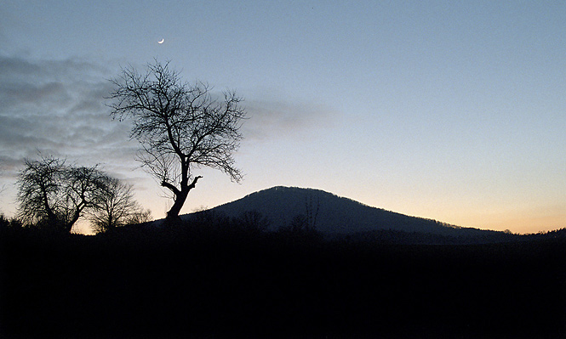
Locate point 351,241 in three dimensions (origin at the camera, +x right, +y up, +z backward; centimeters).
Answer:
(247, -259, -1272)

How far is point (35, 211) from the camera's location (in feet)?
99.0

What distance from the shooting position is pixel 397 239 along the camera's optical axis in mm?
20391

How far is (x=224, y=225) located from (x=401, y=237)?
1742 centimetres

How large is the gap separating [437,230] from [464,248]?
68.7 m

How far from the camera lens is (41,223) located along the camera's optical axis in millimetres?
15859

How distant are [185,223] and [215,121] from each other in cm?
874

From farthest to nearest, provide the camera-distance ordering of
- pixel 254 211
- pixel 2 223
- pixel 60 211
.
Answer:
pixel 60 211, pixel 254 211, pixel 2 223

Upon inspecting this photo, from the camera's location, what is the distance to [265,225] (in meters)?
13.8

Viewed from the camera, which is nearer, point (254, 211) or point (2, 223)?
point (2, 223)

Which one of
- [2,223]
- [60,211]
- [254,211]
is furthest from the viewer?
[60,211]

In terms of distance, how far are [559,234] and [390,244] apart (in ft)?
25.0

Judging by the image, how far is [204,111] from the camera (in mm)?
19656

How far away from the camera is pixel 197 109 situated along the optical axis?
64.5 ft

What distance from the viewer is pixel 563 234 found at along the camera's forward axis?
1389 centimetres

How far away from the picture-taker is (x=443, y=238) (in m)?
35.6

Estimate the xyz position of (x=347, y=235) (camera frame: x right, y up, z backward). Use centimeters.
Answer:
(259, -266, -1425)

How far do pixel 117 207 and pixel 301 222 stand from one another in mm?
35577

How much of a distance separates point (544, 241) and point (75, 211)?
34139 millimetres

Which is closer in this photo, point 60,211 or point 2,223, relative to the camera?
point 2,223

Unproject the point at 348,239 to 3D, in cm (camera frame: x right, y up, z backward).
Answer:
(246, -262, -1337)

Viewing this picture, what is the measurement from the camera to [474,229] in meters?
64.3
